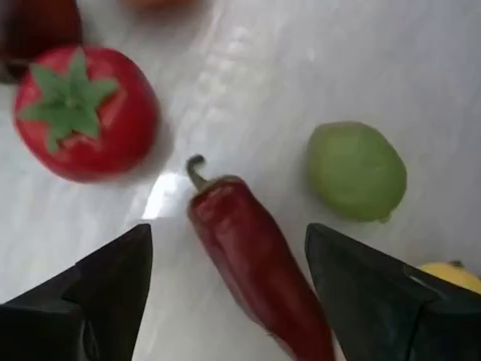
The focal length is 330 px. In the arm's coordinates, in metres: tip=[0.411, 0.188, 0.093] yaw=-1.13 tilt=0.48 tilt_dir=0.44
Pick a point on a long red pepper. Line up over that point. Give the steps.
Long red pepper: pixel (252, 250)
Spot straight below the gripper: (219, 235)
Gap right in the picture ≈ 0.017 m
Gap up in the picture ≈ -0.007 m
Picture right, in the arm's axes = (cos(yaw), sin(yaw)) = (cos(-1.13), sin(-1.13)) = (0.427, -0.904)
Picture up, in the arm's axes = (-sin(yaw), cos(yaw)) = (0.904, 0.427)
Move = gap right * picture right + gap up * picture up = 0.017 * (0.427, -0.904) + (-0.007) * (0.904, 0.427) = (0.001, -0.018) m
New position = tip + move = (0.411, 0.188) + (0.001, -0.018) = (0.412, 0.170) m
Distance to move = sqrt(0.001^2 + (-0.018)^2) = 0.018 m
Lined up before moving (within 0.02 m)? 0.018 < 0.02, so yes
